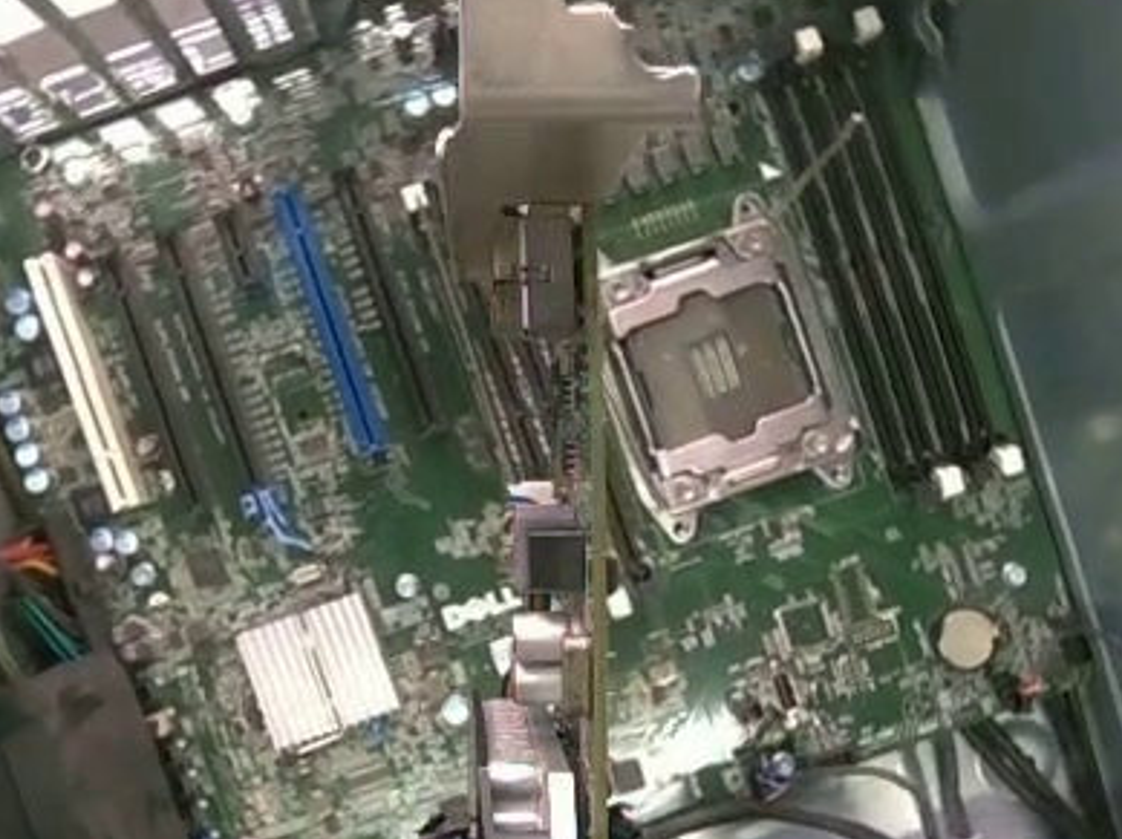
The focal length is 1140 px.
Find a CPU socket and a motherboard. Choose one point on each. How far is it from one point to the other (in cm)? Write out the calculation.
CPU socket: pixel (728, 405), depth ≈ 37.7 cm
Motherboard: pixel (272, 419), depth ≈ 37.9 cm
Difference in the image plane ≈ 15.2 cm
Depth difference = 37.9 − 37.7 = 0.2 cm
Distance = √(difference in the image plane² + depth difference²) = √(15.2² + 0.2²) = 15.2 cm
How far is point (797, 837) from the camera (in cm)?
39.6
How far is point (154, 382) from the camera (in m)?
0.376
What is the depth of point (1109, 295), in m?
0.309
